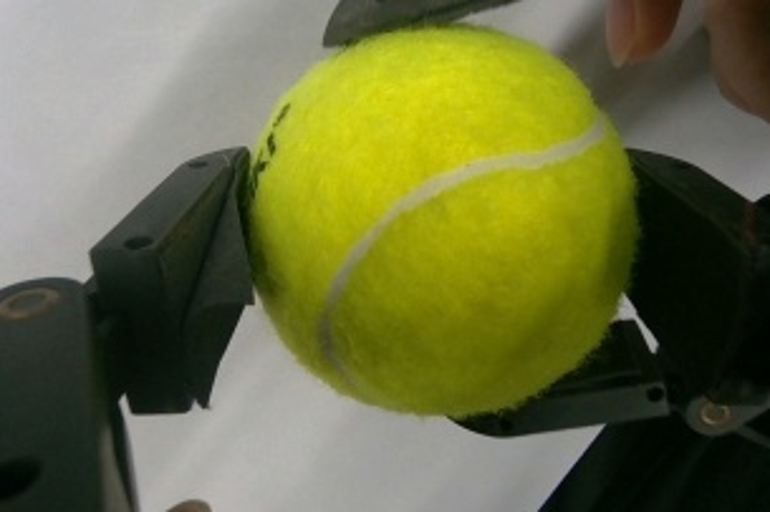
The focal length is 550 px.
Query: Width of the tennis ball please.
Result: 2 inches.
